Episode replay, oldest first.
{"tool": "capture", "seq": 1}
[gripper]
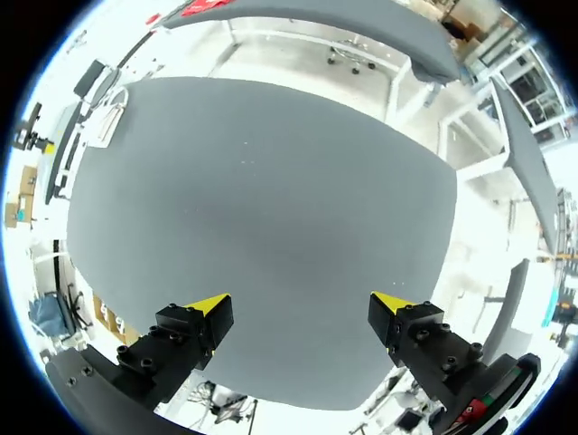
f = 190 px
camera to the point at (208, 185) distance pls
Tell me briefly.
About 32.6cm from the camera.
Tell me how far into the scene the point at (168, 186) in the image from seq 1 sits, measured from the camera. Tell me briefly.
It's roughly 32.3cm from the lens.
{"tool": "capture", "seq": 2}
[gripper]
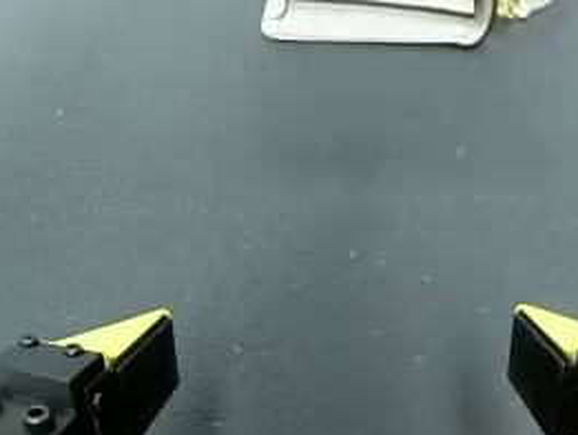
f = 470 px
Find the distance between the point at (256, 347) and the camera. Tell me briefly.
I'd estimate 18.2cm.
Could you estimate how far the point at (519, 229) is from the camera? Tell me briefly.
The point at (519, 229) sits about 19.6cm away.
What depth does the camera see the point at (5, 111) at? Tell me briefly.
It's about 25.4cm away.
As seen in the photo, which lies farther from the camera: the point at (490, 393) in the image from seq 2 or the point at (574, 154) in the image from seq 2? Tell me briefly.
The point at (574, 154) in the image from seq 2 is the more distant one.
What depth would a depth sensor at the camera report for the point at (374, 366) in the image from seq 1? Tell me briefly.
32.2cm or so.
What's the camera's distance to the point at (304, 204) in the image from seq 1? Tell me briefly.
33.1cm.
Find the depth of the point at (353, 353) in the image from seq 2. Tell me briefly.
About 17.8cm from the camera.
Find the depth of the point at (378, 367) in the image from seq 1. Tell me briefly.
I'd say 32.2cm.
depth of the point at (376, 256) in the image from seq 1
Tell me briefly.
About 33.2cm.
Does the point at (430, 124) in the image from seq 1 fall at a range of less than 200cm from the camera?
yes
